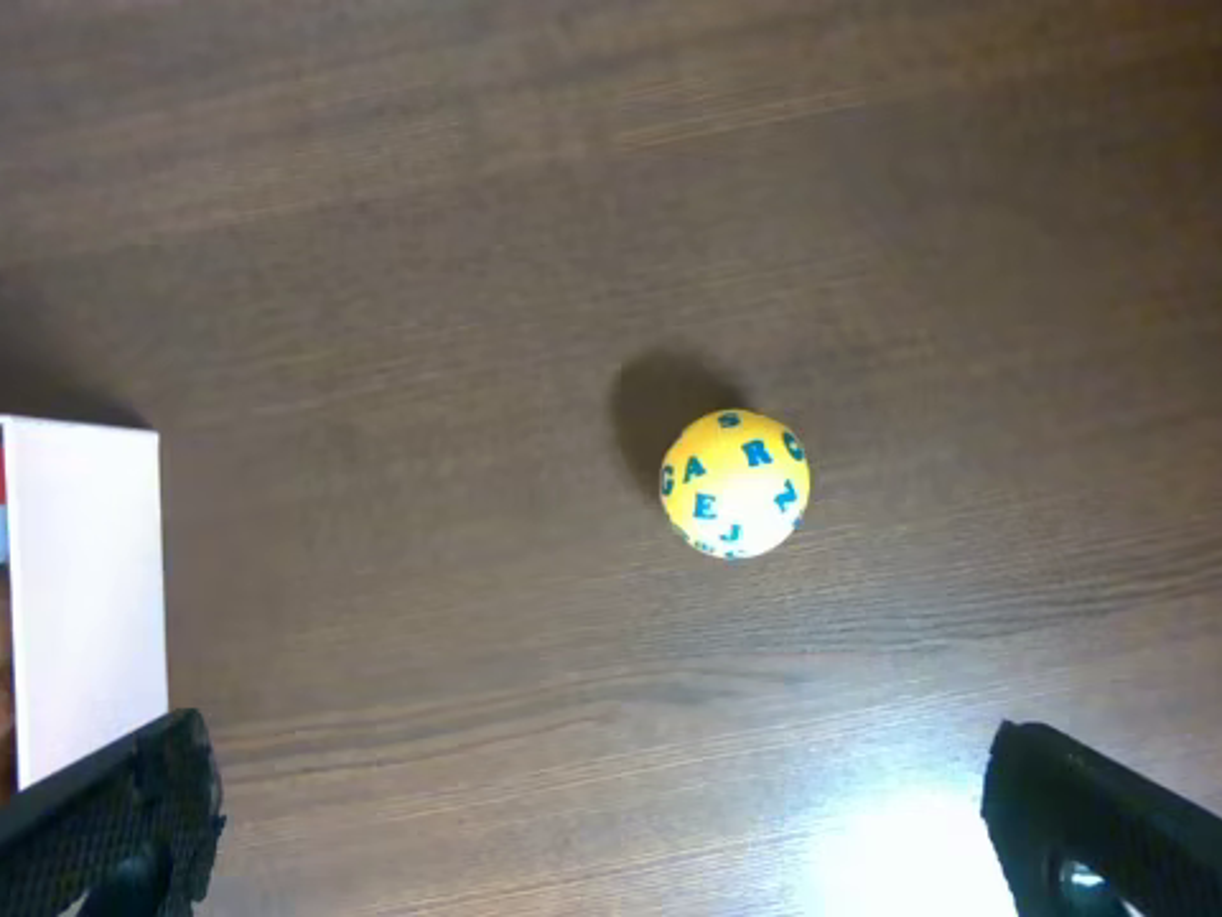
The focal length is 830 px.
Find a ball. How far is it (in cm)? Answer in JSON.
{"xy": [737, 482], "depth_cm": 34.2}
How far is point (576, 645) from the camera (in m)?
0.401
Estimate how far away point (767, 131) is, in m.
0.415
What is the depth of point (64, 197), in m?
0.401
